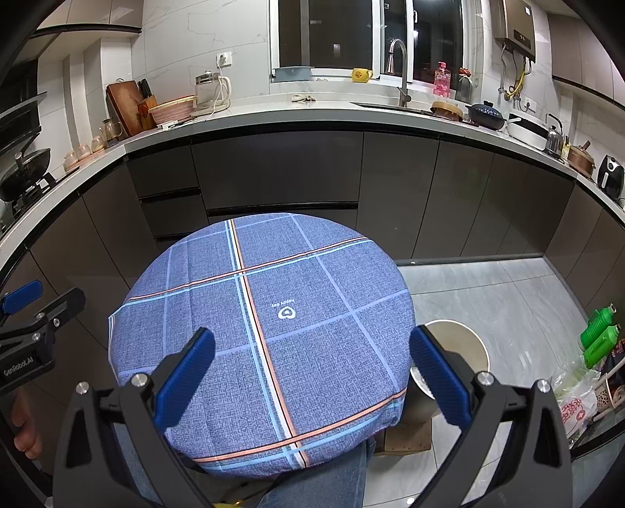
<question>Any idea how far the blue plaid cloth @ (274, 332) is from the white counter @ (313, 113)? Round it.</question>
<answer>76 cm</answer>
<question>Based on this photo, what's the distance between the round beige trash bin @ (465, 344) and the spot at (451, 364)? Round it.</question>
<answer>50 cm</answer>
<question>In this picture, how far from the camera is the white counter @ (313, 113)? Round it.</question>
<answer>76 cm</answer>
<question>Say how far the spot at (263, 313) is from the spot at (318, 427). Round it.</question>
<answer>20 cm</answer>
